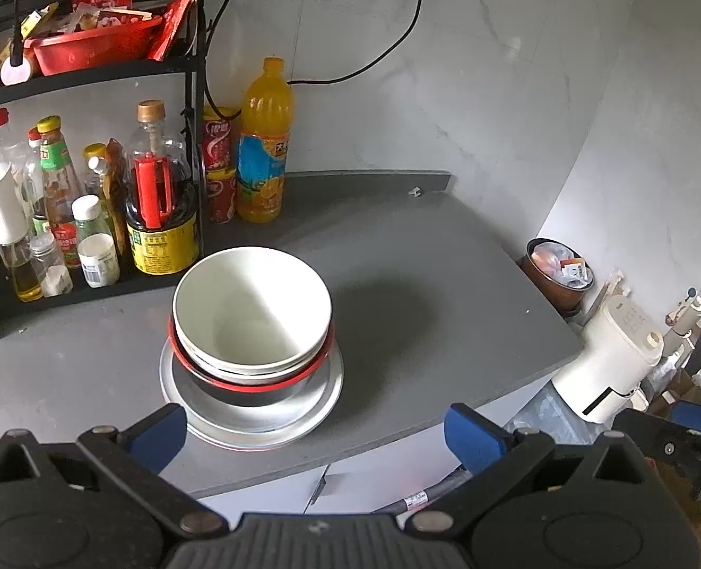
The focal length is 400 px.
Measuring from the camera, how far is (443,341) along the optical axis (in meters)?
0.56

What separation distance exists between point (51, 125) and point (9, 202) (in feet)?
0.35

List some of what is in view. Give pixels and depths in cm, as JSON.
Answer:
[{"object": "grey counter", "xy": [401, 277], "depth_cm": 64.0}, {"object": "orange juice bottle", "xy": [263, 145], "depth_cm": 56.6}, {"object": "white bowl", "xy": [252, 309], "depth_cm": 43.1}]

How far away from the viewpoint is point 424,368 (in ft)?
1.68

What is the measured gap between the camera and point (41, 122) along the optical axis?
33.9 centimetres

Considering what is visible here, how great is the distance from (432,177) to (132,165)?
0.64 meters

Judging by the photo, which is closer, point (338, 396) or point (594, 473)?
point (594, 473)

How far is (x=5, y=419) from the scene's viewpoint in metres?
0.31

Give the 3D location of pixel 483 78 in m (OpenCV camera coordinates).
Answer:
(0.289, -0.442, 0.739)

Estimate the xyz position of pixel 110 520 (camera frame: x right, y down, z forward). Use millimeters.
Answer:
(-40, 39, 49)

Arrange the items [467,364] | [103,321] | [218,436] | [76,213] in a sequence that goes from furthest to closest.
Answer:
[467,364]
[103,321]
[76,213]
[218,436]

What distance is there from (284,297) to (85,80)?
1.091ft

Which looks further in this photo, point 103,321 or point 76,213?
point 103,321

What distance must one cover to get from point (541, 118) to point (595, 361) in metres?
0.61

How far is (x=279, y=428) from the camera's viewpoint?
0.37 m

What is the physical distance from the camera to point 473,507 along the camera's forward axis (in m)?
0.06

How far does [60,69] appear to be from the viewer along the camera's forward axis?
302 mm

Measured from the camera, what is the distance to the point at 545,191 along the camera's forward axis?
3.663 feet
